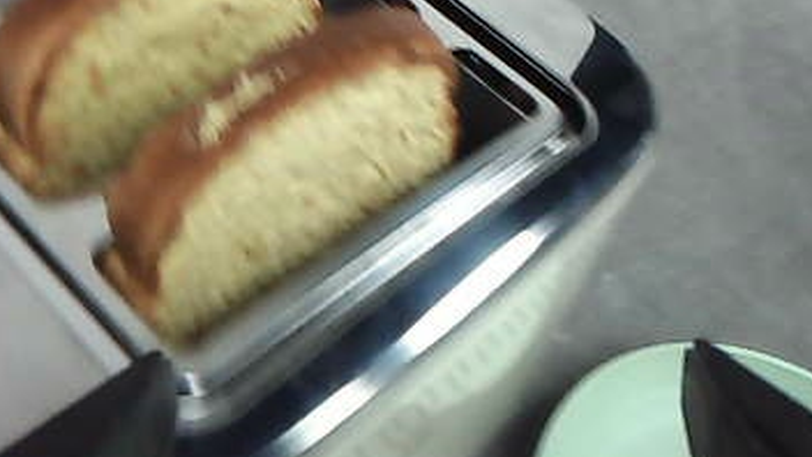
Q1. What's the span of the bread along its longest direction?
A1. 0.102 meters

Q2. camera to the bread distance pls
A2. 0.257 meters

